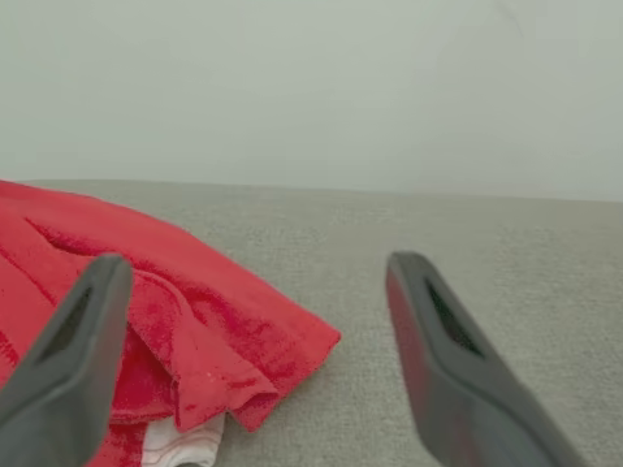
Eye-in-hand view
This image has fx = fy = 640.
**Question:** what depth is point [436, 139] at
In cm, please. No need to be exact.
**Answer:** The depth is 72 centimeters.

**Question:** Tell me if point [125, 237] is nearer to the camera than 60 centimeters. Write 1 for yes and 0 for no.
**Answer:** 1

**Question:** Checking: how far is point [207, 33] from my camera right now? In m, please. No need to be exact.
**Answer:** The camera is 0.66 meters from point [207, 33].

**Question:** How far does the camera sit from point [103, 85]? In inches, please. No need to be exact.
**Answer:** That's 27 inches.

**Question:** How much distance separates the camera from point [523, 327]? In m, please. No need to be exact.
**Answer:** I'd estimate 0.31 meters.

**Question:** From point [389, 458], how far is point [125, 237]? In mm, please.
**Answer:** I get 135 millimeters.

